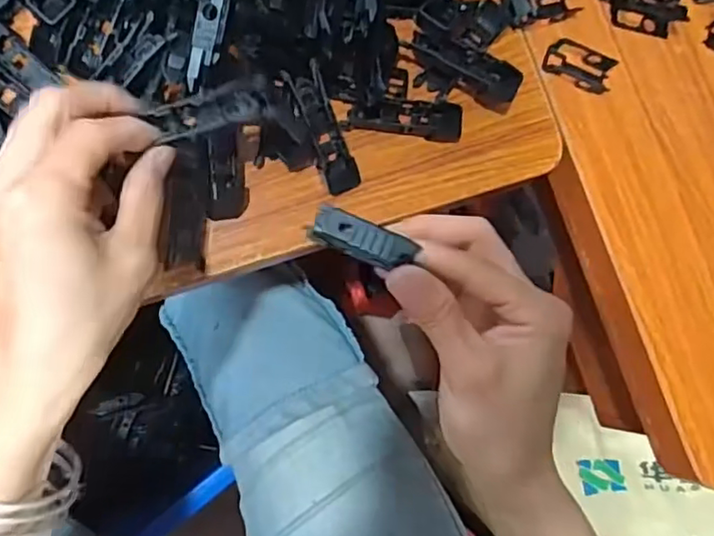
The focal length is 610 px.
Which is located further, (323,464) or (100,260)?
(323,464)

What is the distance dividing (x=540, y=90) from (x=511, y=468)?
8.78 inches

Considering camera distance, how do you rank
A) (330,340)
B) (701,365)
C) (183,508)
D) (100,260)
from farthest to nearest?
(183,508) > (330,340) > (701,365) > (100,260)

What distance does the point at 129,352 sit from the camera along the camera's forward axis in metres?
0.704

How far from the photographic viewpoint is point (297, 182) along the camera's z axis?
13.27 inches

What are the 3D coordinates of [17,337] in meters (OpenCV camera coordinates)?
(-0.126, 0.026, 0.216)

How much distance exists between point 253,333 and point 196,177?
183 mm

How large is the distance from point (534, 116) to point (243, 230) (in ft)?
0.597

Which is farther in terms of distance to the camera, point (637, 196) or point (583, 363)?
point (583, 363)

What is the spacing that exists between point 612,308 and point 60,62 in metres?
0.342

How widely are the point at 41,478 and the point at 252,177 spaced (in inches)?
7.07

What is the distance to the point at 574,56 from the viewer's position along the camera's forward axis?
37.8 cm

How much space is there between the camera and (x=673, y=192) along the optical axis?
1.245 feet

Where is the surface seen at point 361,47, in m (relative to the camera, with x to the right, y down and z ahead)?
(0.001, -0.120, 0.332)

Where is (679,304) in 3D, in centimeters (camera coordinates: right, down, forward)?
(18.4, 2.1, 37.0)

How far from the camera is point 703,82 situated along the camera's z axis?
39.7 centimetres

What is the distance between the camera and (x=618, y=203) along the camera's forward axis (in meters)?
0.374

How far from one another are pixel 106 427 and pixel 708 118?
2.160 feet

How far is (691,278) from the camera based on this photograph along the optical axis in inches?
14.76

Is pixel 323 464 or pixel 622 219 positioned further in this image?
pixel 323 464

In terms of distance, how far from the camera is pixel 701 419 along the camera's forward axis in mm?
362

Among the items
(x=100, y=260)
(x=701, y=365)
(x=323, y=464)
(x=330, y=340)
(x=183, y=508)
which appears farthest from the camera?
(x=183, y=508)

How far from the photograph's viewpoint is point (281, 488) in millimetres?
436
